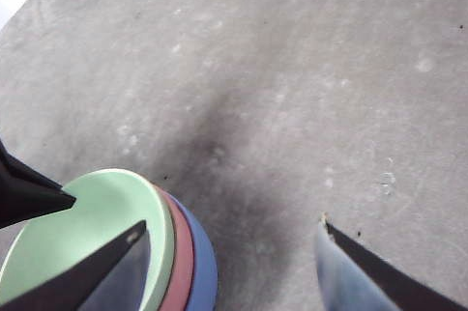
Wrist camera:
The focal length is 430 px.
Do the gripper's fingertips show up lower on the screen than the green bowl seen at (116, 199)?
Yes.
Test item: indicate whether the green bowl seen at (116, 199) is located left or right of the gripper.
Left.
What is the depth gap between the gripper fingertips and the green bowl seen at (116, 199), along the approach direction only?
21.3 cm.
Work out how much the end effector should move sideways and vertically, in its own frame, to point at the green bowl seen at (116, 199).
9.6 cm to the left / 9.6 cm down.
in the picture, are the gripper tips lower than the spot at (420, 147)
Yes.
